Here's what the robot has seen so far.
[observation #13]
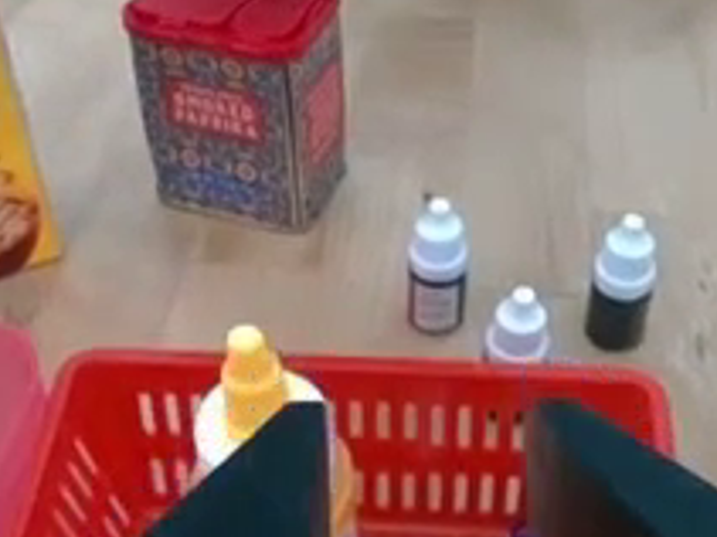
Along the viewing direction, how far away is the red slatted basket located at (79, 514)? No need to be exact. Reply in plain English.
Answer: Close to 27 centimeters.
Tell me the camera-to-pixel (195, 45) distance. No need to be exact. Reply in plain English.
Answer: I'd estimate 35 centimeters.
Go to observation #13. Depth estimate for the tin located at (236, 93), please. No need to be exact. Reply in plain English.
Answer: I'd estimate 36 centimeters.
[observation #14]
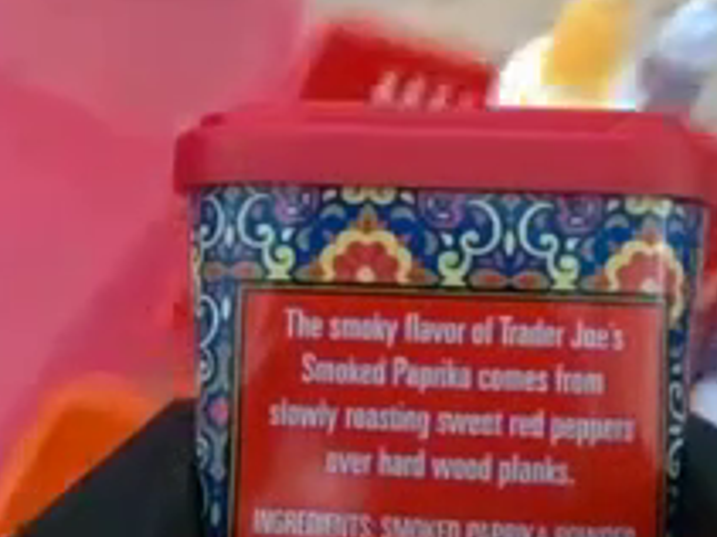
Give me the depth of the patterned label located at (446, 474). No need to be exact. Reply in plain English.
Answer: The depth is 9 centimeters.
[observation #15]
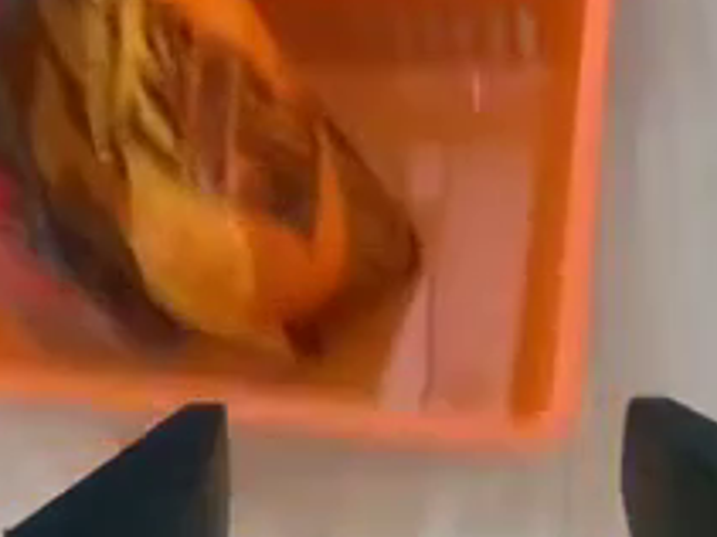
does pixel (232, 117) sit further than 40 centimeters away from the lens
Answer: Nope.
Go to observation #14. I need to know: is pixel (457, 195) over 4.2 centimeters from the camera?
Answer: Yep.
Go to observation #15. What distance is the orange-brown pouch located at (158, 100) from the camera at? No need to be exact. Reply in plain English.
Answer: Around 18 centimeters.
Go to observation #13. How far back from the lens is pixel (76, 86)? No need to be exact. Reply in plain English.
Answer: It's about 46 centimeters away.
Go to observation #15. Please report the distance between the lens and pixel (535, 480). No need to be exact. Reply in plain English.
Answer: 22 centimeters from the camera.
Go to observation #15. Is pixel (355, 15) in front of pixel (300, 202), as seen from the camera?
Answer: Nope.
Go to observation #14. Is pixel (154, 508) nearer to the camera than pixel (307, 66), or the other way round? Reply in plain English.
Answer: Pixel (154, 508), by the look of it.
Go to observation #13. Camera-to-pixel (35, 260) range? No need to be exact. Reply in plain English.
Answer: Around 38 centimeters.
